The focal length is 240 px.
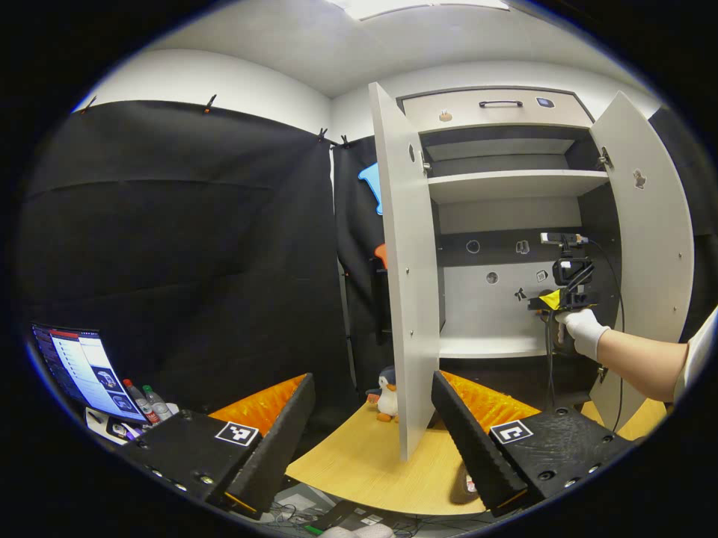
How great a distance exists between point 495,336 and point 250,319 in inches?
33.43

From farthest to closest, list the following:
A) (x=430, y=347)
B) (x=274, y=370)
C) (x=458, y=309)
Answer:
(x=274, y=370) > (x=458, y=309) > (x=430, y=347)

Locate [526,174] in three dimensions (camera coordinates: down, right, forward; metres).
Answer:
(-0.236, 0.355, 0.382)

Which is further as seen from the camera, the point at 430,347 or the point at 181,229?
the point at 181,229

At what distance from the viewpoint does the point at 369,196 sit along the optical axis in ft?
3.921

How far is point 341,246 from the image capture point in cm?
123.6

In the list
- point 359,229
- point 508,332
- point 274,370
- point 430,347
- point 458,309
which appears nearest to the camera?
point 430,347

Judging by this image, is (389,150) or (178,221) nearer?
(389,150)

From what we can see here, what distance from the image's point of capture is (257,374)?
83.4cm

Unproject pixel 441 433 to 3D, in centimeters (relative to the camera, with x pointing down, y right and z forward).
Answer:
(54.8, 22.7, 50.7)

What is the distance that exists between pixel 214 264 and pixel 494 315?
3.255ft

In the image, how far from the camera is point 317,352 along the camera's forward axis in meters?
1.079

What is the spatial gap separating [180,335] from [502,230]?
1.151 meters

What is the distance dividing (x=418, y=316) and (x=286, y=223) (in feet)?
2.729

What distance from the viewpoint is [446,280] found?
29.68 inches

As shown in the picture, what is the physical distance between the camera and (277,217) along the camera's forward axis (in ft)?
3.146

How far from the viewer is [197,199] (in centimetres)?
67.9

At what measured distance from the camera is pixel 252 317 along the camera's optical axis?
855 millimetres

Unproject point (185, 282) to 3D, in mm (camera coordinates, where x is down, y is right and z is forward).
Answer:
(47, -597, 661)

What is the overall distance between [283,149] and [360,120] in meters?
1.193

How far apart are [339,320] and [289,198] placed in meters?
0.723

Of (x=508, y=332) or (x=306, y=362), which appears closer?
(x=508, y=332)

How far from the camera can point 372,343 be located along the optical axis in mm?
1240
